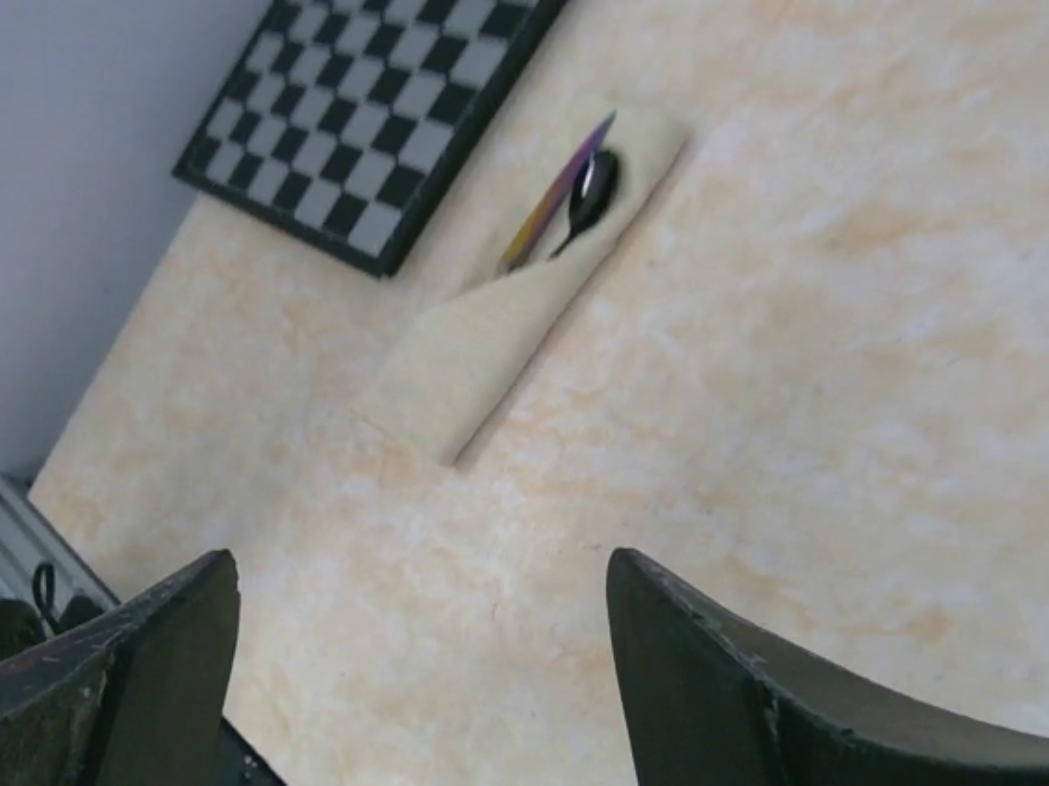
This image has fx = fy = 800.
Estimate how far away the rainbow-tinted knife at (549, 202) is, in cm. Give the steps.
Real size ≈ 12.0 cm
Edge pixels: (504, 273), (604, 119)
Apparent size = √((604 - 504)² + (273 - 119)²) = 184 px
Distance from the camera = focal length × real size / apparent size = 800 × 12.0 / 184 = 52.2 cm
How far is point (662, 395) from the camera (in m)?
0.464
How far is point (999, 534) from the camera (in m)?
0.361
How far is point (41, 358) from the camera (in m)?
0.772
